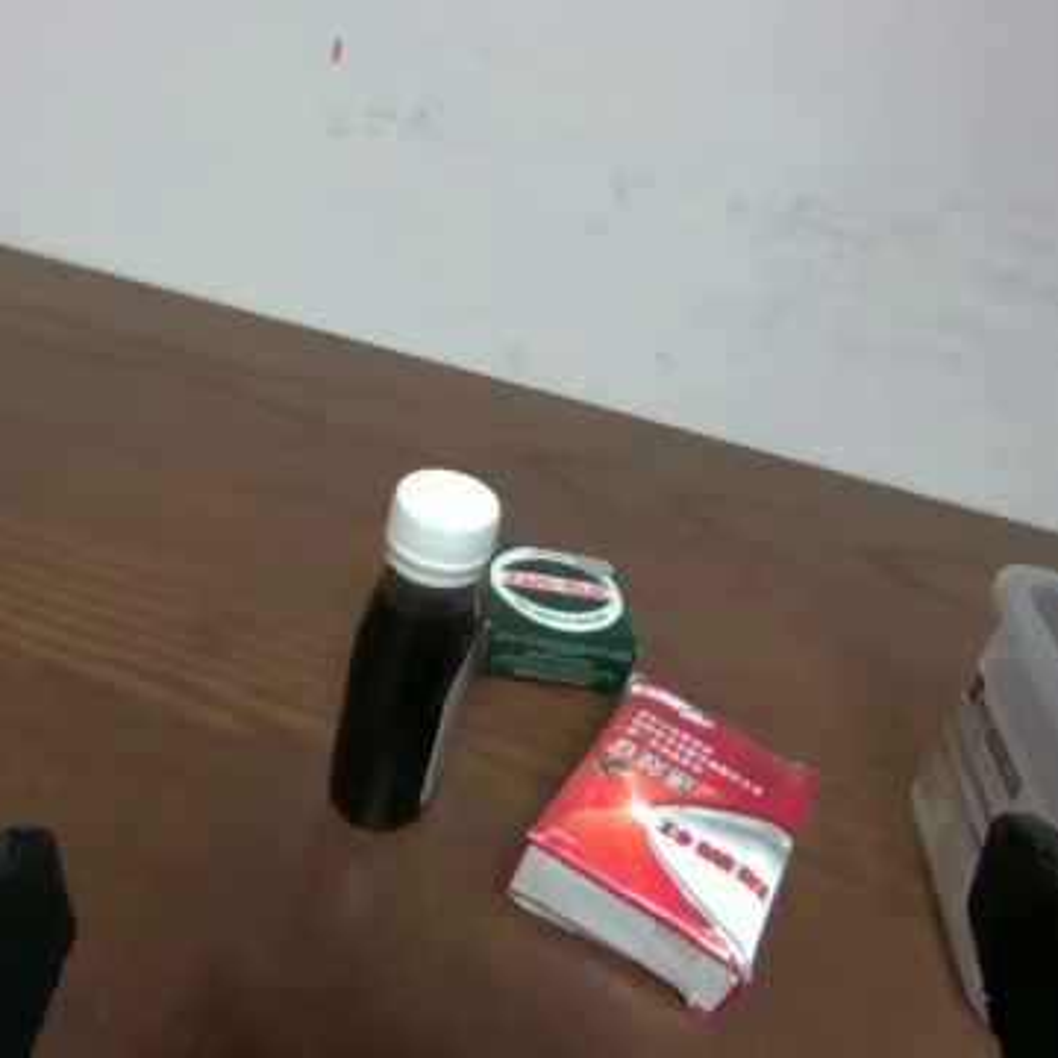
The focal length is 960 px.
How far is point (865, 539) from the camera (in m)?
0.551
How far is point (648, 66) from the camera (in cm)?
52.0
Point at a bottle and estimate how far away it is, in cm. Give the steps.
Location: (415, 642)
Opposite edges: (356, 636), (476, 666)
Size in pixels = sqrt((476 - 356)**2 + (666 - 636)**2) = 124 px
Real size ~ 3.6 cm
Distance from the camera = focal length * real size / size in pixels = 960 * 3.6 / 124 = 27.9 cm
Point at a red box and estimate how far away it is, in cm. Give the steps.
Location: (650, 868)
Opposite edges: (569, 781), (775, 900)
Size in pixels = sqrt((775 - 569)**2 + (900 - 781)**2) = 238 px
Real size ~ 6.7 cm
Distance from the camera = focal length * real size / size in pixels = 960 * 6.7 / 238 = 27.0 cm
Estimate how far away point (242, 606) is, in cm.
37.9
